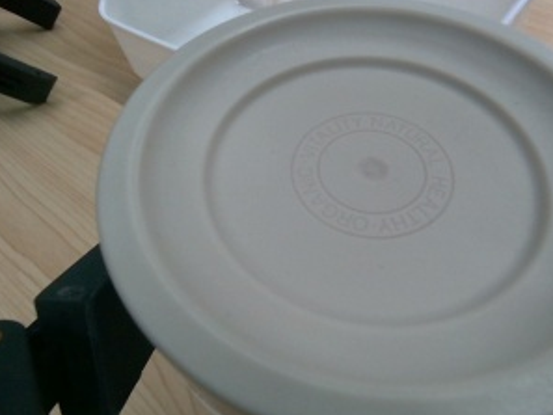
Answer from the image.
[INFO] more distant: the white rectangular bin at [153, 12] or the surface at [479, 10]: white rectangular bin at [153, 12]
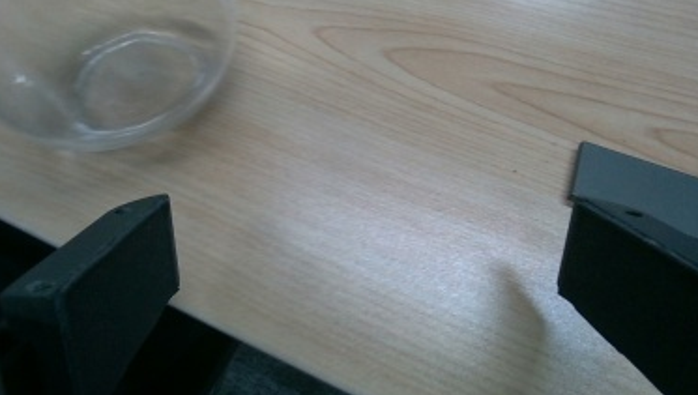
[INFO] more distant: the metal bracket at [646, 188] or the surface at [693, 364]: metal bracket at [646, 188]
